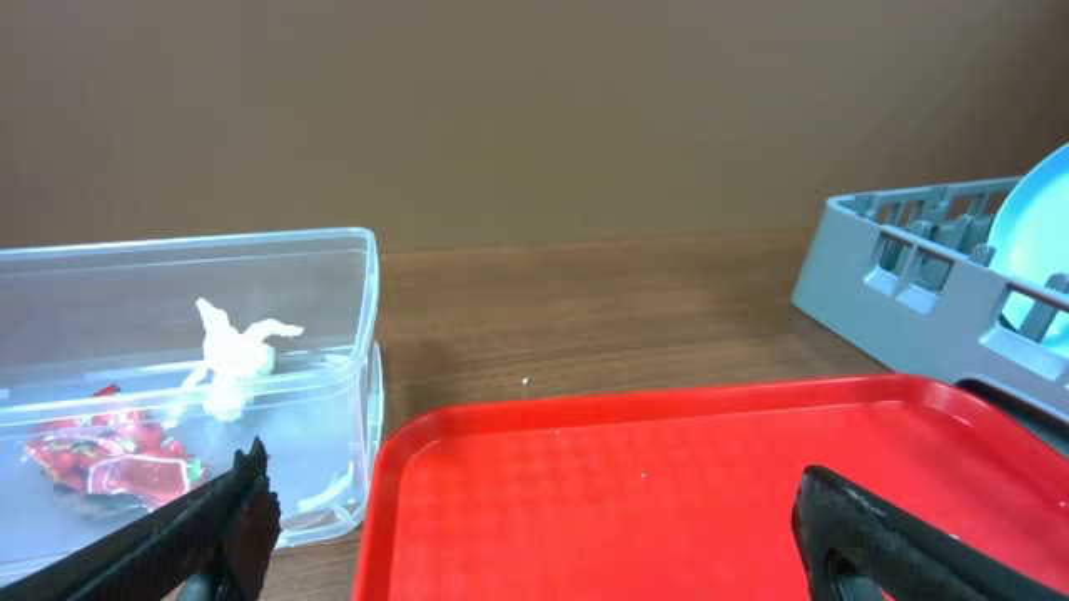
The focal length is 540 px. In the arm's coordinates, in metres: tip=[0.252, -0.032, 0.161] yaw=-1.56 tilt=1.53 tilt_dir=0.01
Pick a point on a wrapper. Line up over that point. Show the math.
Wrapper: at (106, 464)
Going straight down, the gripper lands: below the picture
Offset right in the picture ~ -0.192 m
Offset up in the picture ~ 0.109 m
Picture right, in the arm's axes = (cos(yaw), sin(yaw)) = (cos(-1.56), sin(-1.56)) = (0.011, -1.000)
Picture up, in the arm's axes = (-sin(yaw), cos(yaw)) = (1.000, 0.011)
Move = offset right * picture right + offset up * picture up = -0.192 * (0.011, -1.000) + 0.109 * (1.000, 0.011) = (0.107, 0.193) m
New position = tip + move = (0.252, -0.032) + (0.107, 0.193) = (0.359, 0.161) m
Distance to move = sqrt(0.107**2 + 0.193**2) = 0.221 m
Lined up before the move (within 0.02 m)? 0.221 >= 0.02, so no
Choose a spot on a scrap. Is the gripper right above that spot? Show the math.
Scrap: at (231, 353)
Going straight down, the gripper lands: below the picture
Offset right in the picture ~ -0.212 m
Offset up in the picture ~ 0.247 m
Picture right, in the arm's axes = (cos(yaw), sin(yaw)) = (cos(-1.56), sin(-1.56)) = (0.011, -1.000)
Picture up, in the arm's axes = (-sin(yaw), cos(yaw)) = (1.000, 0.011)
Move = offset right * picture right + offset up * picture up = -0.212 * (0.011, -1.000) + 0.247 * (1.000, 0.011) = (0.245, 0.215) m
New position = tip + move = (0.252, -0.032) + (0.245, 0.215) = (0.497, 0.183) m
Distance to move = sqrt(0.245**2 + 0.215**2) = 0.326 m
Lined up (within 0.02 m)? 0.326 >= 0.02, so no
